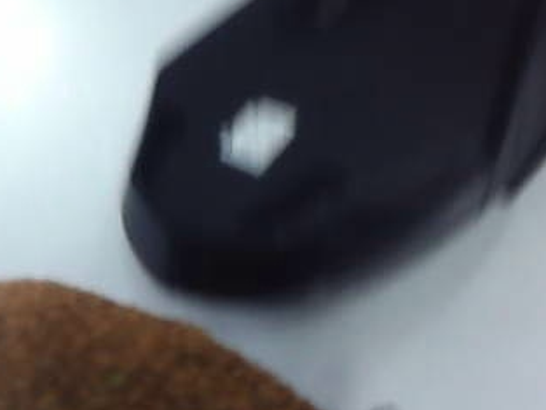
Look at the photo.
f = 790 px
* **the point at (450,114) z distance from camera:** 11.1 centimeters
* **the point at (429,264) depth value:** 15.2 centimeters
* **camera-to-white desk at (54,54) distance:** 18.0 centimeters
